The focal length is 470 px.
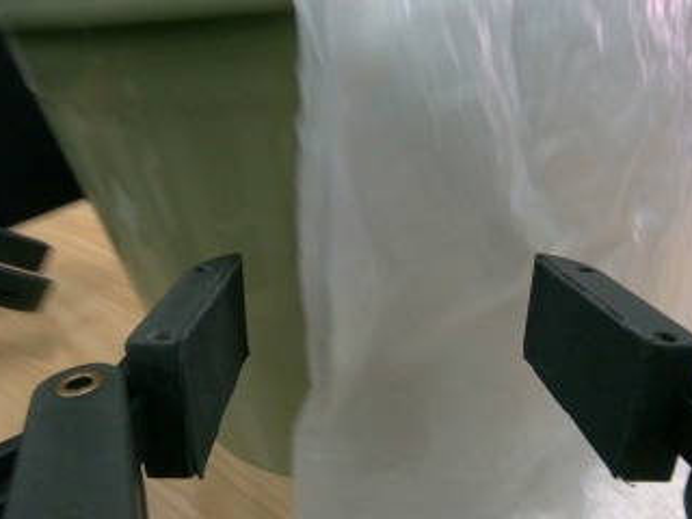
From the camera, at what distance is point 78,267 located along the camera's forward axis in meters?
0.382

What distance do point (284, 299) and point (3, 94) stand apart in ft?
3.643

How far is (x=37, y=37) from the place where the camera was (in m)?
0.122

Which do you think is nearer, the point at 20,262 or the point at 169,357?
the point at 169,357

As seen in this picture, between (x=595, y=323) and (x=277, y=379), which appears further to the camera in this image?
(x=277, y=379)

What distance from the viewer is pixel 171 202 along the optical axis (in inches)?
5.56

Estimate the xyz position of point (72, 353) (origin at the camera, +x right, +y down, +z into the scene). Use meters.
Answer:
(-0.172, 0.059, 0.293)

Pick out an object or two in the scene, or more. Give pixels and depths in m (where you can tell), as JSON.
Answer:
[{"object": "bin", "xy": [180, 163], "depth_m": 0.131}, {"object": "bag", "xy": [491, 217]}]

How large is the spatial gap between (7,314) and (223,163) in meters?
0.301

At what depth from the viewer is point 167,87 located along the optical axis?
0.387 ft

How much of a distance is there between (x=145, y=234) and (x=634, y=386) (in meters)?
0.142

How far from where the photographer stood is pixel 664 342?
0.067m

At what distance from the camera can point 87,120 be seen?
5.38 inches

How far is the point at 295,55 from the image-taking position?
10.6 cm

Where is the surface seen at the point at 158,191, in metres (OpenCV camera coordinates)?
(-0.056, -0.020, 0.140)

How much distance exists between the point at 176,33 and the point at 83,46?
29 millimetres

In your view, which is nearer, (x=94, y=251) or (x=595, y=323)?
(x=595, y=323)

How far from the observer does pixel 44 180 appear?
1068 millimetres
